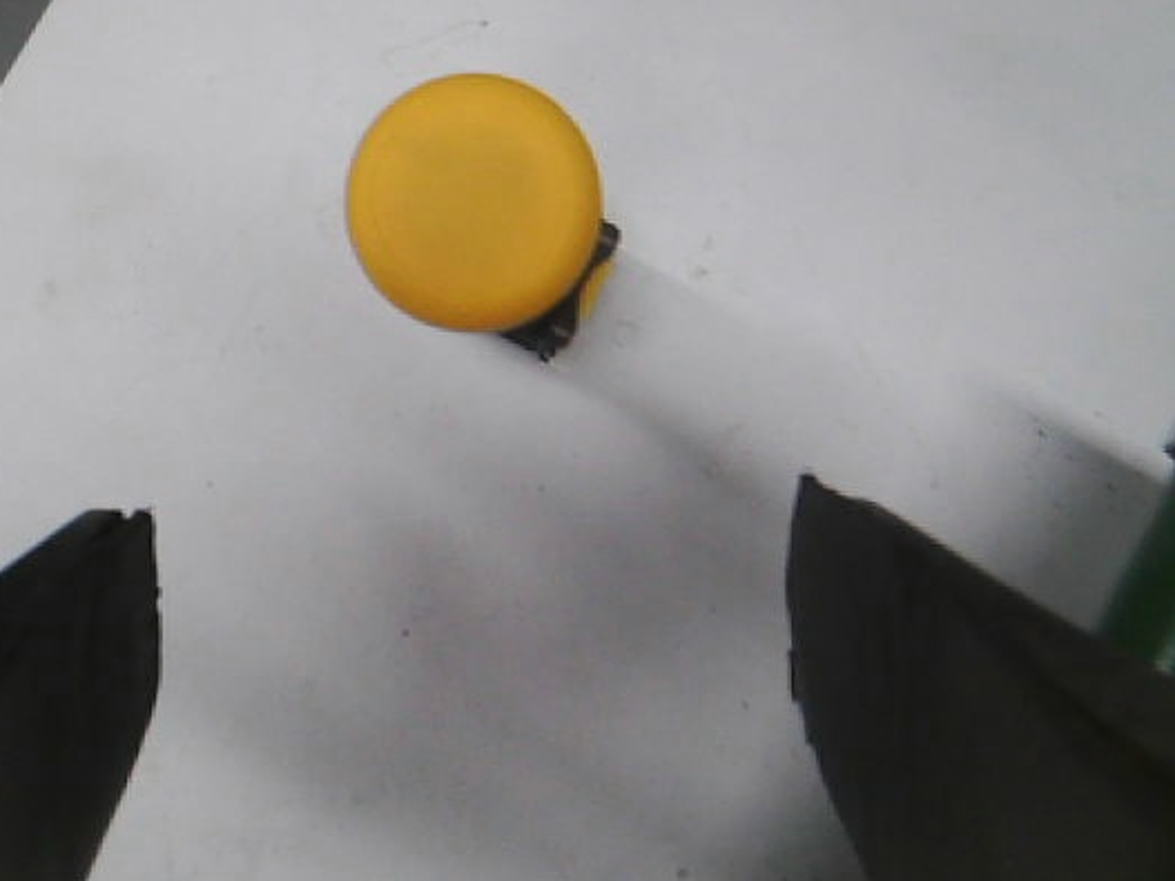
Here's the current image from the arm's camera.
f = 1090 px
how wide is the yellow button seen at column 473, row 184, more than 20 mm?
yes
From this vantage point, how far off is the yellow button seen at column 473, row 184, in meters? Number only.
0.161
